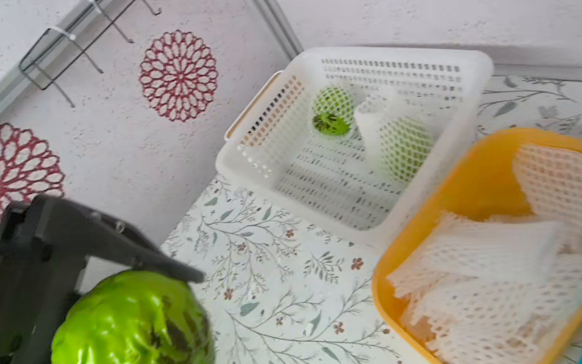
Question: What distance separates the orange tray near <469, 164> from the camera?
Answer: Around 473 millimeters

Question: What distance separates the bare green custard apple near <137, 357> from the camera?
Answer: Around 150 millimeters

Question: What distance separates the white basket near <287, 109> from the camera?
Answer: Around 717 millimeters

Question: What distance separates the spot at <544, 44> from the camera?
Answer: Around 581 millimeters

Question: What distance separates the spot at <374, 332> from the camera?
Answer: Around 478 millimeters

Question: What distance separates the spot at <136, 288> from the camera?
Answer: Around 163 millimeters

